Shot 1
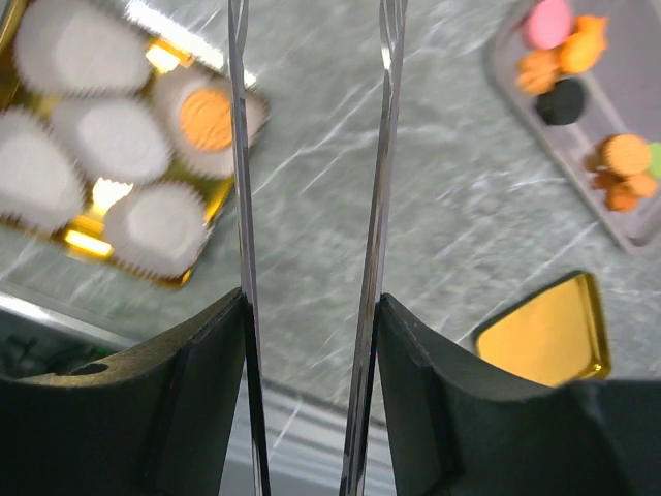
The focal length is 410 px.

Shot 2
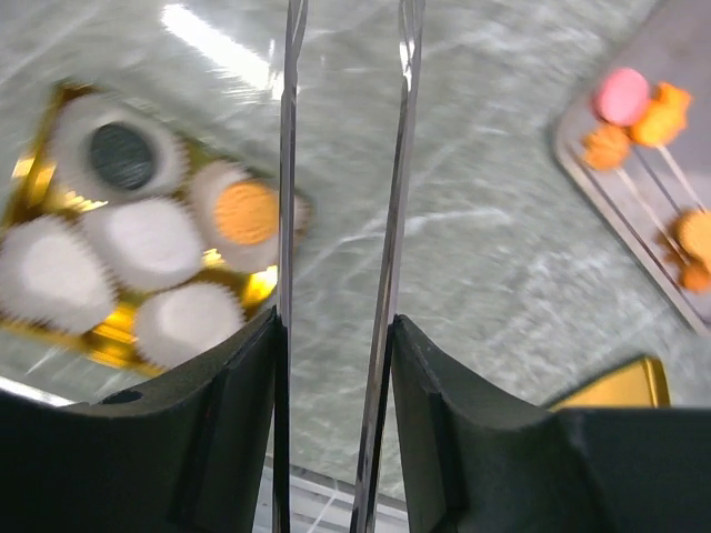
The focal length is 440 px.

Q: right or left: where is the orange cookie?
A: Left
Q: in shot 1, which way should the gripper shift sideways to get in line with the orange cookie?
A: Left
